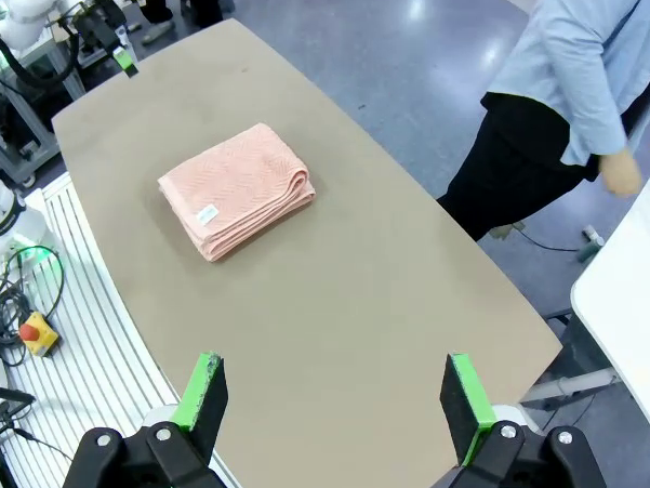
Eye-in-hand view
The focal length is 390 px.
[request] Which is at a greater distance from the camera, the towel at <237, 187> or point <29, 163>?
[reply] point <29, 163>
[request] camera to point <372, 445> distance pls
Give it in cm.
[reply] 56.3
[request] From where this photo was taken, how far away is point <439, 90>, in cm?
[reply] 207.3
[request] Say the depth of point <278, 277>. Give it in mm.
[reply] 679
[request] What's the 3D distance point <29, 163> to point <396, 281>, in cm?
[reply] 218.4
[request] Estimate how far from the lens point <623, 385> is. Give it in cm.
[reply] 135.6
